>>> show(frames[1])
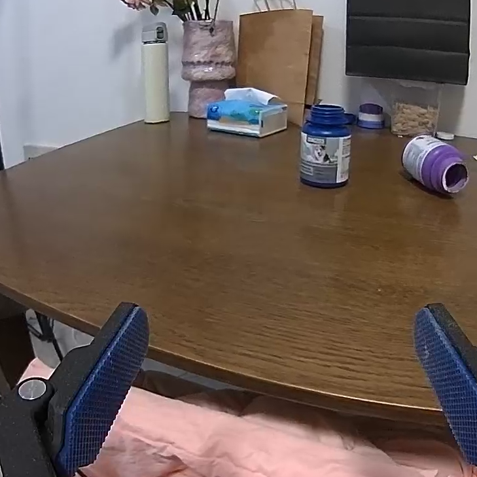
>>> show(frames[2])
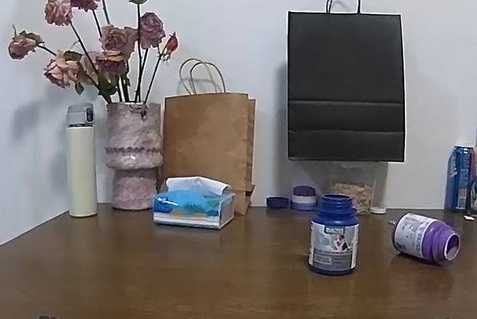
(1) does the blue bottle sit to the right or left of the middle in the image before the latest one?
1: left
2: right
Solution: 2
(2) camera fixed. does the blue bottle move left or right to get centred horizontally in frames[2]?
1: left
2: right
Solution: 1
